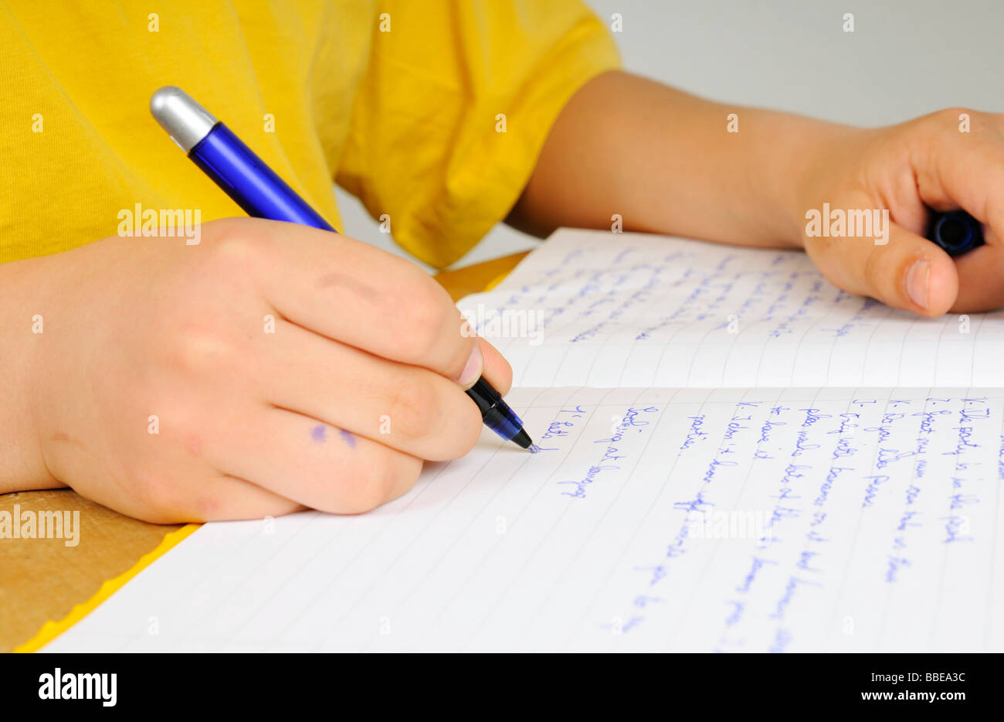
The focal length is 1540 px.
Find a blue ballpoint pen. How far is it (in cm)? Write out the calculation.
Position in the image: (279, 206)
Opposite edges: (156, 94), (535, 447)
Span in the image = sqrt((535 - 156)^2 + (447 - 94)^2) = 518 px
Physical span: about 12.8 cm
Distance from the camera = focal length * physical span / span in the image = 1540 * 12.8 / 518 = 38.1 cm
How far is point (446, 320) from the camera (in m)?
0.362
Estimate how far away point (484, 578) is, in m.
0.338
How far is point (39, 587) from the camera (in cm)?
34.7
